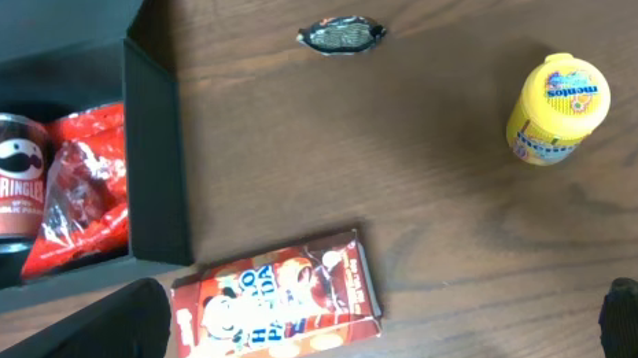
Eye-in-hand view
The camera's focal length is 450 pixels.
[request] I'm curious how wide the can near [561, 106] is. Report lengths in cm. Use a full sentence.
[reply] A gripper closing on the can near [561, 106] needs an opening of about 5 cm.
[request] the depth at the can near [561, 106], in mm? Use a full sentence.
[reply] The can near [561, 106] appears at a camera distance of 292 mm.
